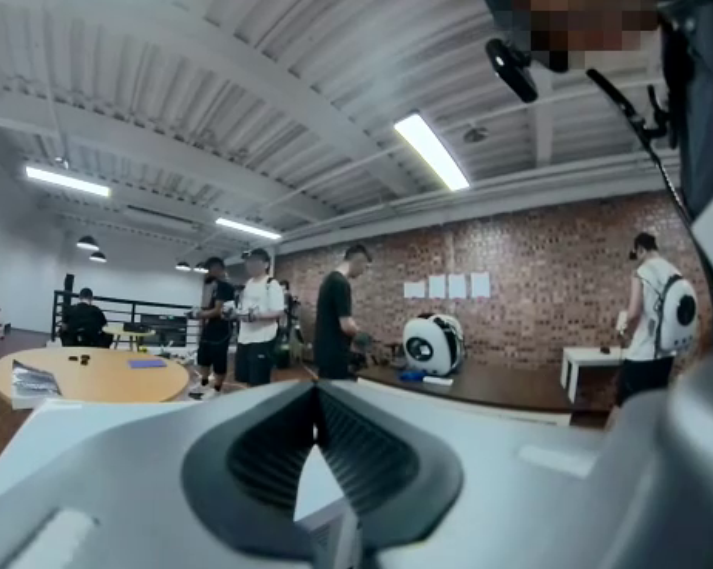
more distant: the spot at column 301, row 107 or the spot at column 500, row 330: The spot at column 500, row 330
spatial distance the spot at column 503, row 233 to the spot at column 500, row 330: 1.1 meters
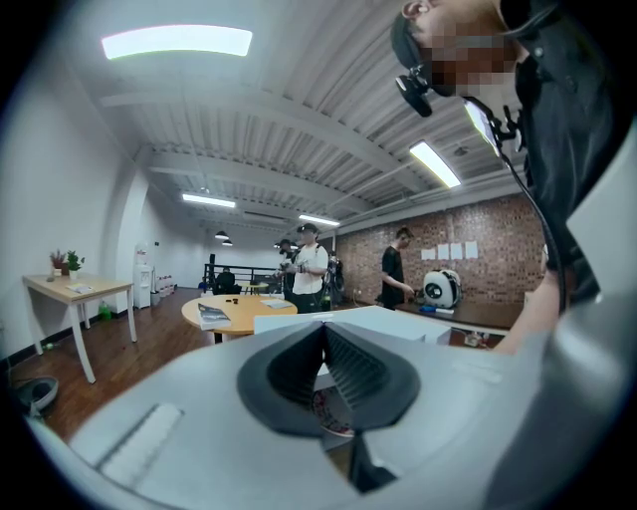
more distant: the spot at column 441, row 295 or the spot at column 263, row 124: The spot at column 263, row 124
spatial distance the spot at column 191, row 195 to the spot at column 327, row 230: 4.0 meters
